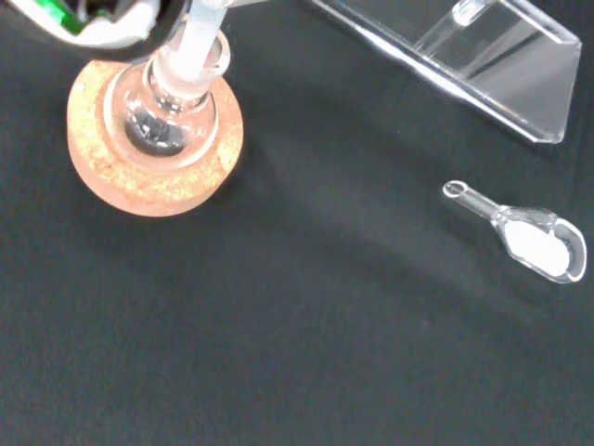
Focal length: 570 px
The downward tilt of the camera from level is 64°.
